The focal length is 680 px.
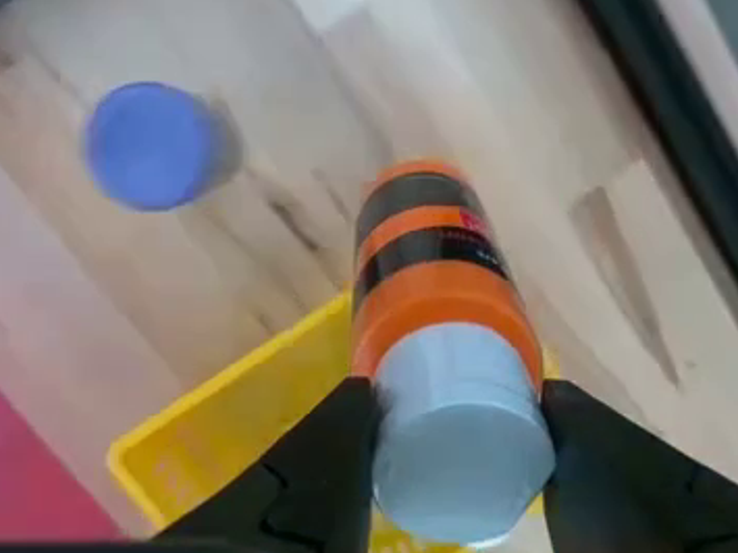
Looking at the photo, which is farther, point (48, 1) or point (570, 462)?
point (48, 1)

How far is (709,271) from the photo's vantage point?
0.988 feet

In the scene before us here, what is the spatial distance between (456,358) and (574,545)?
30 mm

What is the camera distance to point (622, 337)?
30.5 centimetres

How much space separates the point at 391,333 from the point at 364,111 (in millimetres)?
182

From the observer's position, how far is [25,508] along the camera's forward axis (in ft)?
0.99

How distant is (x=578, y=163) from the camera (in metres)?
0.29

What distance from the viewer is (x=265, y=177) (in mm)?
281

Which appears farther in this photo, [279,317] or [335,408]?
[279,317]

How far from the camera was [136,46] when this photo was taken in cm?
26.8

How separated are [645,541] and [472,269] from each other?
6.5cm

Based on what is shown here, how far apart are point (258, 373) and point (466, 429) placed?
21.0 cm

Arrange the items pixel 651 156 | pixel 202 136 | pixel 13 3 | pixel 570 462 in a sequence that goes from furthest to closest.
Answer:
pixel 651 156
pixel 13 3
pixel 202 136
pixel 570 462

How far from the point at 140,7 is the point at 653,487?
262 mm

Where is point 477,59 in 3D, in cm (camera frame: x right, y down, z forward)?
(4.4, -8.9, 27.7)

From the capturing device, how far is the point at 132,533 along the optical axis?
310 millimetres

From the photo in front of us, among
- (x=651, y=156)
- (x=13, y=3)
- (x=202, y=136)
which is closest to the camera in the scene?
(x=202, y=136)

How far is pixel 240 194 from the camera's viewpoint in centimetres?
28.2

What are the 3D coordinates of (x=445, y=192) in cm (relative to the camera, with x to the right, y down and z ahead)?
(1.8, -1.9, 15.3)

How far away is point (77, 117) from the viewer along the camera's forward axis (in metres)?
0.27

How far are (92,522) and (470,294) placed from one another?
26.1 centimetres

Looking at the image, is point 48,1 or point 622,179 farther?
point 622,179

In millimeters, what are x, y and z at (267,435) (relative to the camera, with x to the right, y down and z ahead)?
(-45, 71, 300)
